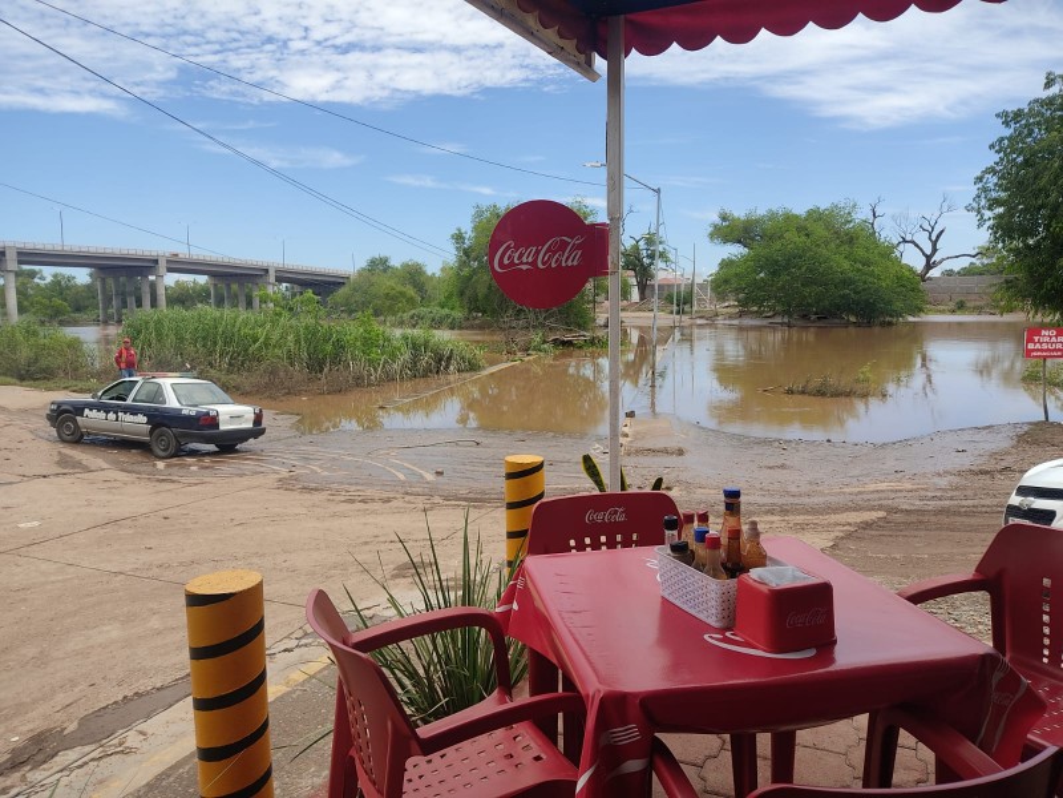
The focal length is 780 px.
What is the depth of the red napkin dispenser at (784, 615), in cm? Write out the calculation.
Opposite edges: (735, 610), (834, 610)
True size: about 25.9 cm
Size in the image = 834 - 735 = 99 px
Depth = focal length * true size / size in the image = 780 * 25.9 / 99 = 204.1 cm
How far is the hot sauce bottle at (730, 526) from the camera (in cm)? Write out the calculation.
Opposite edges: (730, 487), (732, 576)
True size: about 27.2 cm
Size in the image = sqrt((732 - 730)^2 + (576 - 487)^2) = 89 px
Depth = focal length * true size / size in the image = 780 * 27.2 / 89 = 238.4 cm
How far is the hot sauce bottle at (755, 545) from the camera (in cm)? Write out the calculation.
Opposite edges: (748, 519), (758, 567)
True size: about 14.9 cm
Size in the image = sqrt((758 - 748)^2 + (567 - 519)^2) = 49 px
Depth = focal length * true size / size in the image = 780 * 14.9 / 49 = 237.2 cm
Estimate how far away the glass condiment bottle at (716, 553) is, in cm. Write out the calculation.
Opposite edges: (708, 533), (716, 579)
True size: about 13.8 cm
Size in the image = sqrt((716 - 708)^2 + (579 - 533)^2) = 47 px
Depth = focal length * true size / size in the image = 780 * 13.8 / 47 = 229.0 cm
